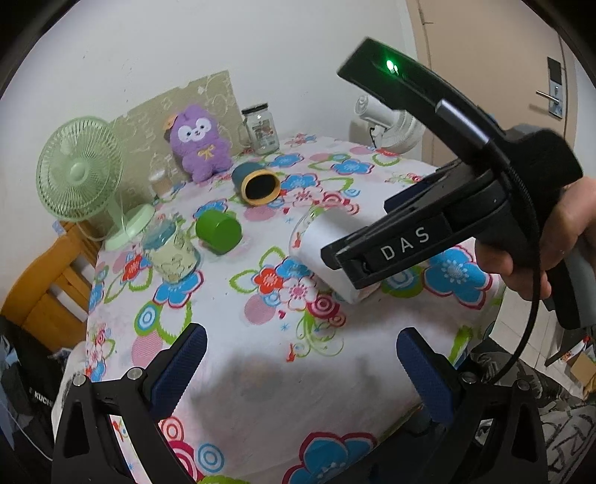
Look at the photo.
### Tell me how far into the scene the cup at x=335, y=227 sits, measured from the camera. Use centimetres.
Around 19.2 cm.

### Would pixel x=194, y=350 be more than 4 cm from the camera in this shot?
Yes.

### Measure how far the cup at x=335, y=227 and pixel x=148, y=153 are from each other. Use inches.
Best guess: 23.8 in.

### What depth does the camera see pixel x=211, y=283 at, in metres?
I'd say 0.272 m.

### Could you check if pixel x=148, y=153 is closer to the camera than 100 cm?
Yes.

